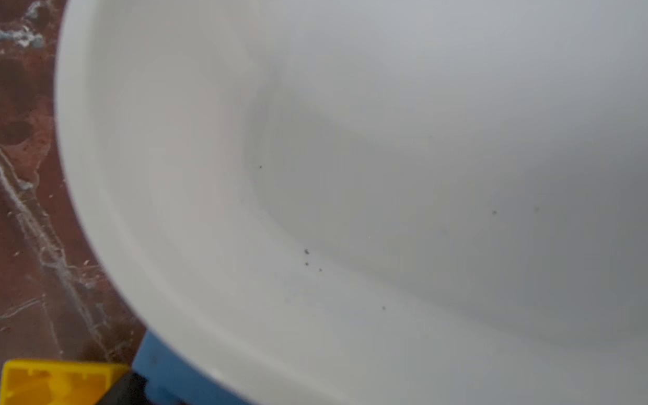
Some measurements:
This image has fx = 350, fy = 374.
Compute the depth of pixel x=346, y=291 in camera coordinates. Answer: 0.109 m
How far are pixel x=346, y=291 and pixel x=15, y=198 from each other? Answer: 0.121 m
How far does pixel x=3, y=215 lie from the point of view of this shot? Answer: 0.112 m
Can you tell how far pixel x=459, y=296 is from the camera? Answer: 0.111 m
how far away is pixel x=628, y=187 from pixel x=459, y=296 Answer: 0.055 m
